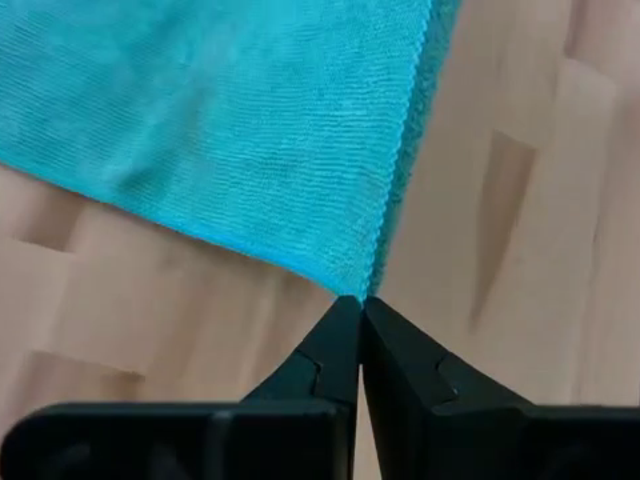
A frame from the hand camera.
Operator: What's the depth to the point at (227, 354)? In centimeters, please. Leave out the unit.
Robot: 19.2
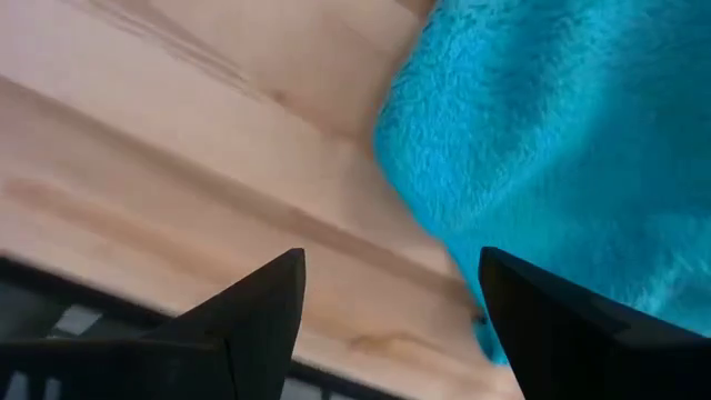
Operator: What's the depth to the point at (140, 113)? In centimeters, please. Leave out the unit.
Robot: 13.8
